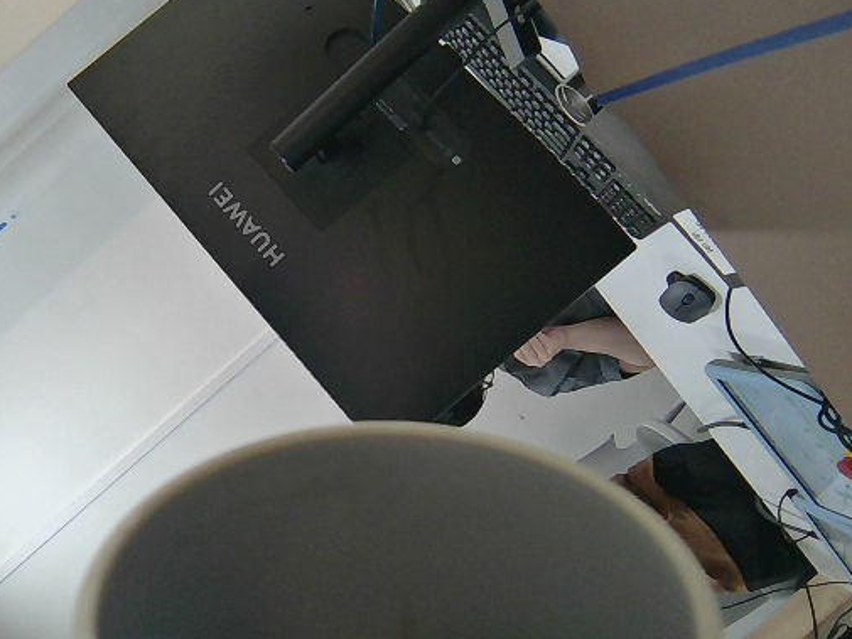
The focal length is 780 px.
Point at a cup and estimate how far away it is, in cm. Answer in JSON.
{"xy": [366, 590], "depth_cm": 15.3}
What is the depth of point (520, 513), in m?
0.136
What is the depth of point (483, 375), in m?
0.734
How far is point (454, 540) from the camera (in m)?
0.145
